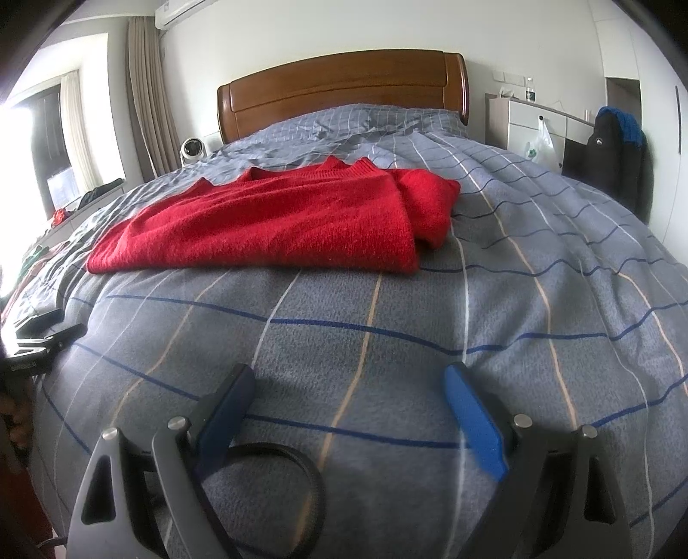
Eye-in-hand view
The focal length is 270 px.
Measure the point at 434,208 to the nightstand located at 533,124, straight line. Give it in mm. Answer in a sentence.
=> The point at 434,208 and the nightstand located at 533,124 are 1511 millimeters apart.
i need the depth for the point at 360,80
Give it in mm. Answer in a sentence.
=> The range from the camera to the point at 360,80 is 1241 millimeters.
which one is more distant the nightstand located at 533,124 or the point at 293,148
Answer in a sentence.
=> Between the nightstand located at 533,124 and the point at 293,148, the more distant from the lens is the nightstand located at 533,124.
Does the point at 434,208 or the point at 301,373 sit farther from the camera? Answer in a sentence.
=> In this photo, of the point at 434,208 and the point at 301,373, the more distant one is the point at 434,208.
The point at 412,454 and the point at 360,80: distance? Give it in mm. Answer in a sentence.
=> The real-world distance between the point at 412,454 and the point at 360,80 is approximately 1821 millimeters.
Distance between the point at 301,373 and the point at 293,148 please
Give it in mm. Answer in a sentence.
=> The vector from the point at 301,373 to the point at 293,148 has a length of 838 millimeters.
